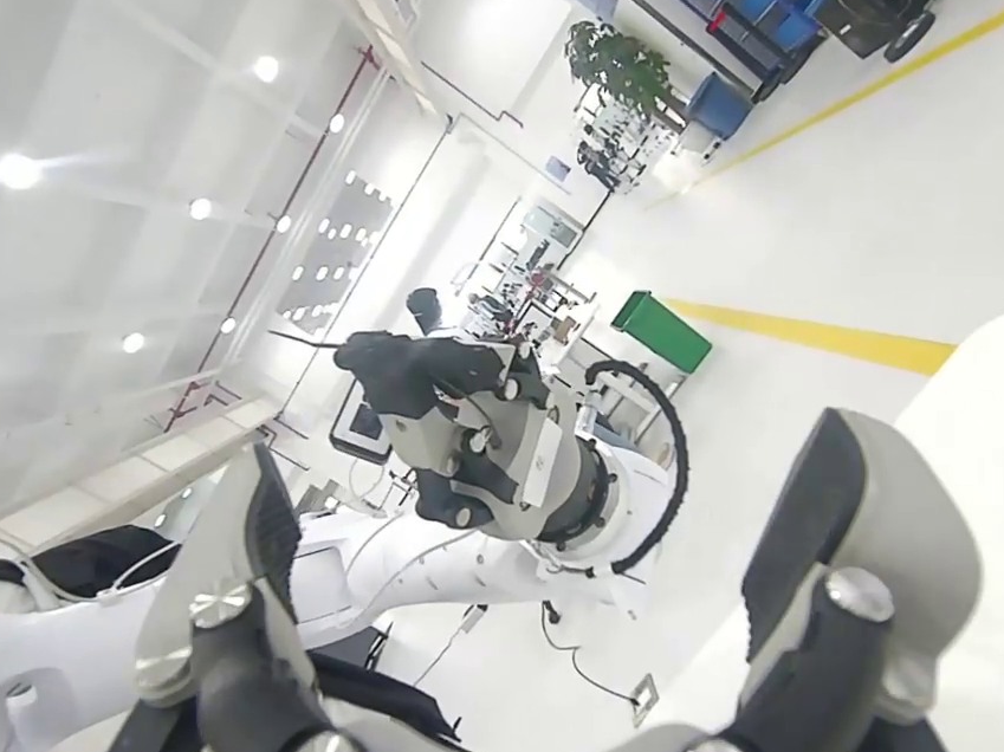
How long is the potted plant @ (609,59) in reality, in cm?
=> 135.4 cm
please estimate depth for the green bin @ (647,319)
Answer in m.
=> 2.722 m
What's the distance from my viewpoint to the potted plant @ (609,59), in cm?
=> 578.7 cm
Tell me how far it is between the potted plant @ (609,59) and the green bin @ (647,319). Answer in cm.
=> 457.8 cm
